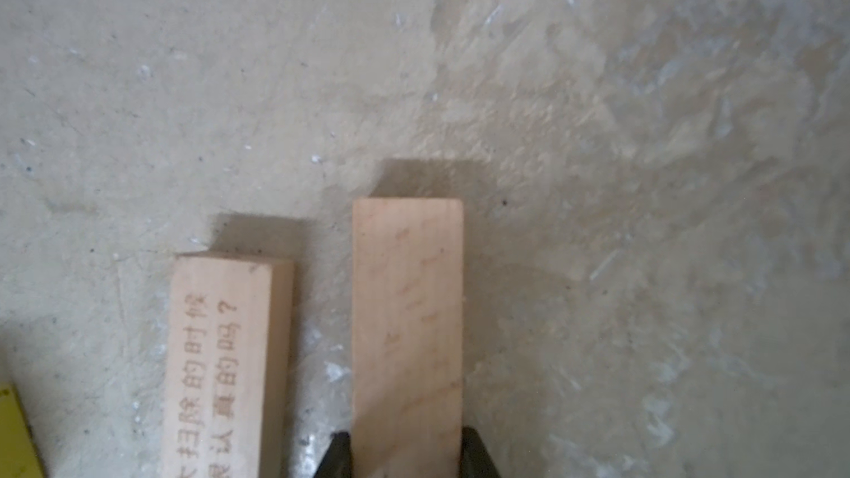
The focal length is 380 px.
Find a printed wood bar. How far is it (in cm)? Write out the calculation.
Pixel: (407, 232)
Opposite edges: (353, 375), (461, 376)
Span in pixels = √((461 - 353)² + (376 - 375)²) = 108 px
Actual span ≈ 2.4 cm
Distance from the camera = focal length · actual span / span in pixels = 380 · 2.4 / 108 = 8.4 cm
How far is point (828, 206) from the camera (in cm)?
9.0
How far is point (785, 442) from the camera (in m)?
0.092
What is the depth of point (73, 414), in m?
0.106
